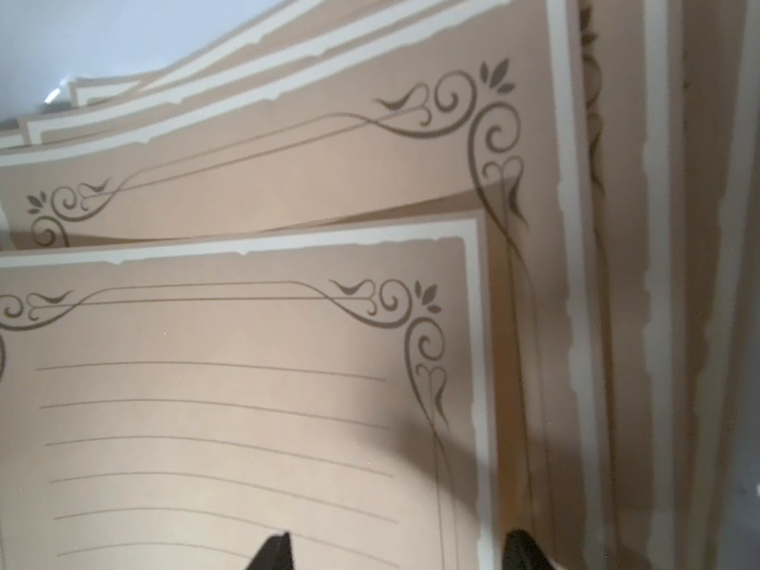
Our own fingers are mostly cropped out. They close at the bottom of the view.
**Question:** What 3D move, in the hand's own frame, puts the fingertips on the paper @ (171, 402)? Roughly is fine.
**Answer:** Estimate: 66 mm left, 2 mm up and 46 mm forward.

